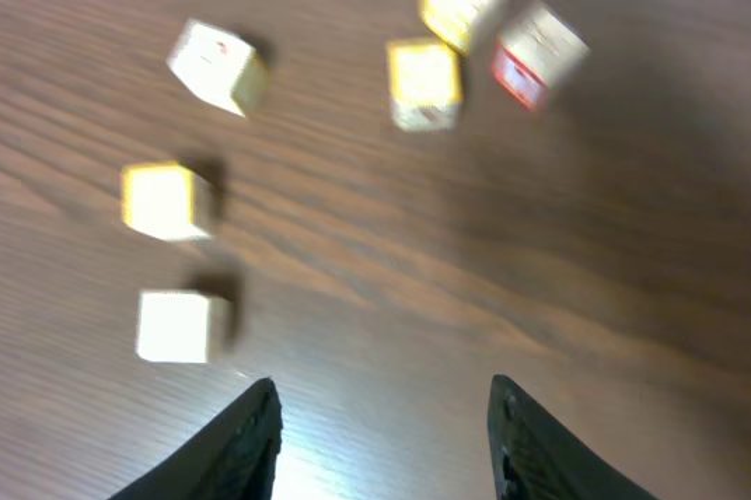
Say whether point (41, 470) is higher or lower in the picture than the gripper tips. lower
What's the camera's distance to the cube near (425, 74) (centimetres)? 22 centimeters
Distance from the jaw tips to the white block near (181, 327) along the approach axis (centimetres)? 11 centimeters
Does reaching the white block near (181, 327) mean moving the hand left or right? left
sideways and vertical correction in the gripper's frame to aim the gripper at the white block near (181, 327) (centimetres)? left: 9 centimeters; down: 5 centimeters
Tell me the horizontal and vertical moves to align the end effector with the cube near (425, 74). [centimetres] right: 2 centimeters; up: 6 centimeters
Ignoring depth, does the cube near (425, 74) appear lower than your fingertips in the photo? no
